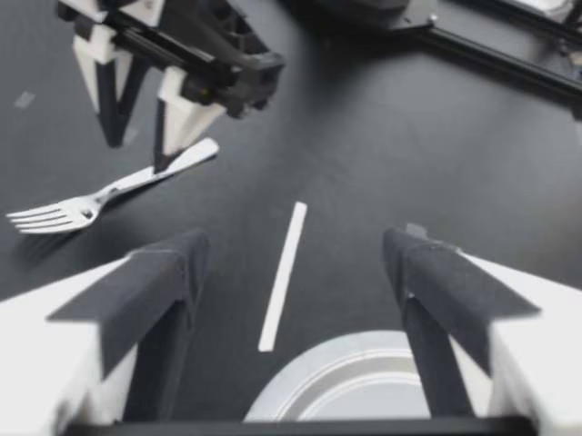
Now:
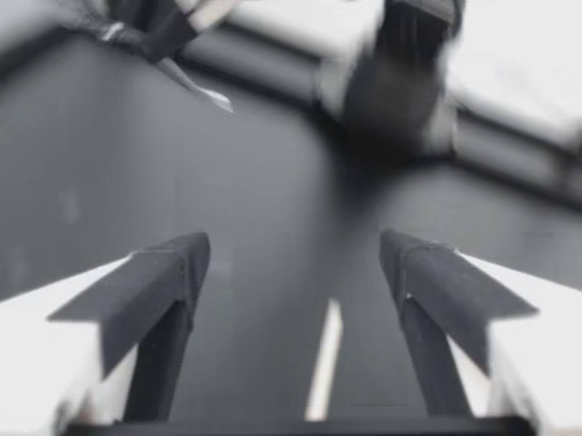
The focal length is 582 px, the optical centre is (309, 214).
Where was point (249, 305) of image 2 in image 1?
[219, 205]
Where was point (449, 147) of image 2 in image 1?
[427, 16]
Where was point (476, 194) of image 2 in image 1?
[453, 72]
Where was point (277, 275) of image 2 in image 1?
[247, 172]
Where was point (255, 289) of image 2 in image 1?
[225, 187]
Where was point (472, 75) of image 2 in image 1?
out of view
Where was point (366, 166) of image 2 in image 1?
[340, 45]
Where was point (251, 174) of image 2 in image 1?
hidden
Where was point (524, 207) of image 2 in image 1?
[501, 85]
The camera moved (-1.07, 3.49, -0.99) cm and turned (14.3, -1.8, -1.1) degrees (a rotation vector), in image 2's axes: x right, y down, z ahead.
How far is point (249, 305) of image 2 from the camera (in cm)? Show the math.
Match in image 1: (219, 205)
Lens distortion: small
With the camera's turn undone = (219, 205) rotated by (-14.3, 1.8, 1.1) degrees = (234, 351)
Parallax in y = 351 - 305 = 46 px
Pixels from centre = 351 - 214 = 137 px
Depth = (focal length * move down - pixels from centre * move ahead) / parallax = (582 * 3.49 - 137 * (-0.99)) / 46 = (2031.18 - (-135.63)) / 46 = 2166.81 / 46 = 47.1 cm
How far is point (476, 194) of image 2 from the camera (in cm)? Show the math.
Match in image 1: (453, 72)
Lens distortion: small
With the camera's turn undone = (453, 72) rotated by (-14.3, 1.8, 1.1) degrees = (470, 222)
Parallax in y = 222 - 194 = 28 px
Pixels from centre = 222 - 214 = 8 px
Depth = (focal length * move down - pixels from centre * move ahead) / parallax = (582 * 3.49 - 8 * (-0.99)) / 28 = (2031.18 - (-7.92)) / 28 = 2039.1 / 28 = 72.8 cm
